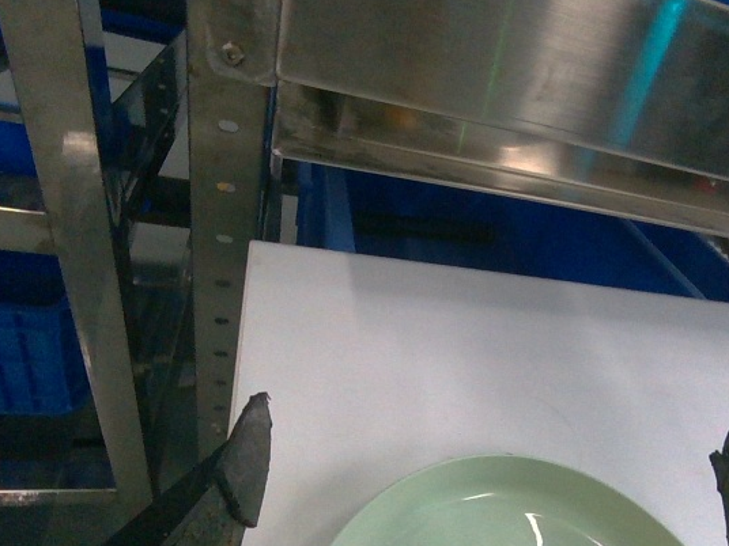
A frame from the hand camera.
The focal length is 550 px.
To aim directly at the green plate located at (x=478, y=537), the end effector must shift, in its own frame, down.
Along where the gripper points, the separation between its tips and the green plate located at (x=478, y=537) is 76 mm.
